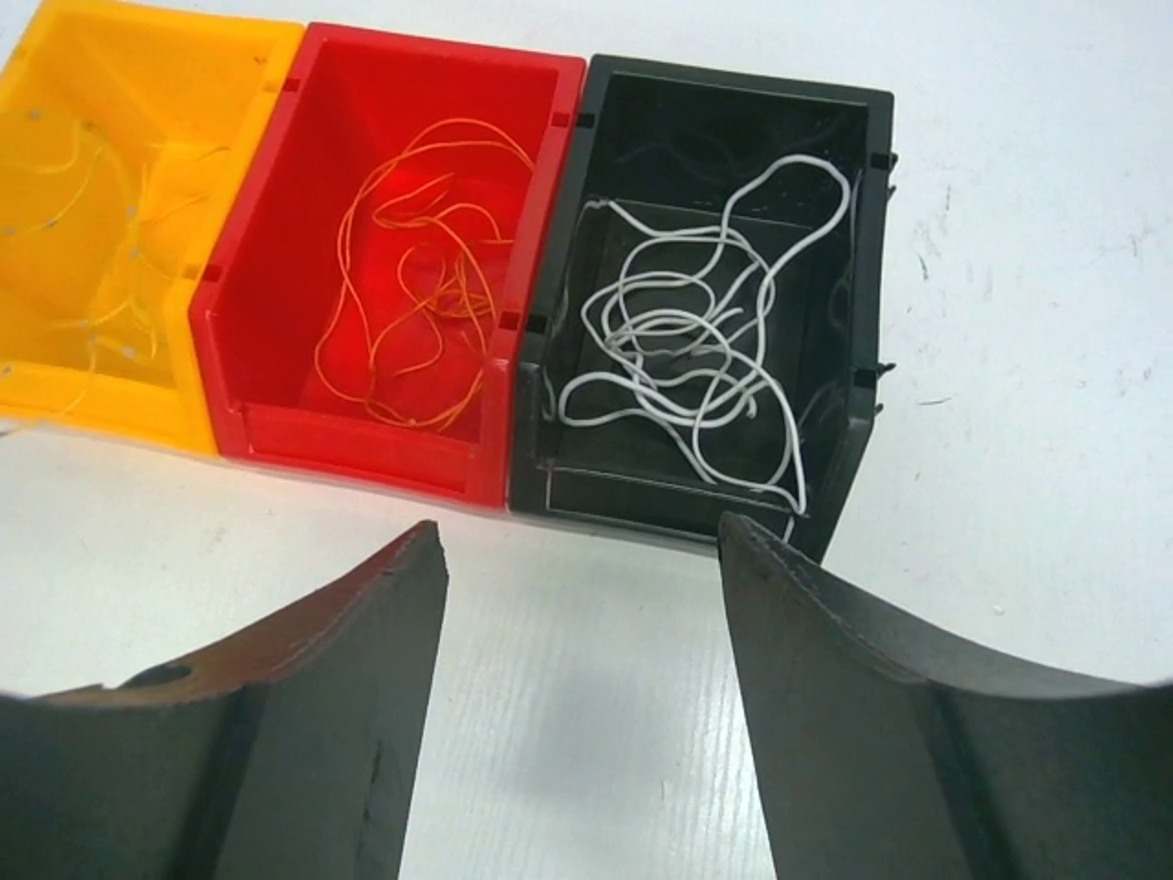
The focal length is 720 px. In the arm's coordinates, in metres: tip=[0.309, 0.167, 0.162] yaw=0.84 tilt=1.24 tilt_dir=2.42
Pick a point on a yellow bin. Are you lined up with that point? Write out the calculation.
Yellow bin: at (136, 109)
Spot straight below the gripper: (605, 622)
Offset right in the picture ~ -0.227 m
Offset up in the picture ~ 0.245 m
Picture right, in the arm's axes = (cos(yaw), sin(yaw)) = (cos(0.84), sin(0.84)) = (0.667, 0.745)
Picture up, in the arm's axes = (-sin(yaw), cos(yaw)) = (-0.745, 0.667)
Move = offset right * picture right + offset up * picture up = -0.227 * (0.667, 0.745) + 0.245 * (-0.745, 0.667) = (-0.334, -0.006) m
New position = tip + move = (0.309, 0.167) + (-0.334, -0.006) = (-0.025, 0.161) m
Distance to move = sqrt((-0.334)**2 + (-0.006)**2) = 0.334 m
Lined up (within 0.02 m)? 0.334 >= 0.02, so no
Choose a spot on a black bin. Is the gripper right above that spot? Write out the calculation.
Black bin: at (669, 138)
Spot straight below the gripper: (605, 622)
Offset right in the picture ~ 0.032 m
Offset up in the picture ~ 0.195 m
Picture right, in the arm's axes = (cos(yaw), sin(yaw)) = (cos(0.84), sin(0.84)) = (0.667, 0.745)
Picture up, in the arm's axes = (-sin(yaw), cos(yaw)) = (-0.745, 0.667)
Move = offset right * picture right + offset up * picture up = 0.032 * (0.667, 0.745) + 0.195 * (-0.745, 0.667) = (-0.124, 0.154) m
New position = tip + move = (0.309, 0.167) + (-0.124, 0.154) = (0.185, 0.321) m
Distance to move = sqrt((-0.124)**2 + 0.154**2) = 0.198 m
Lined up (within 0.02 m)? 0.198 >= 0.02, so no
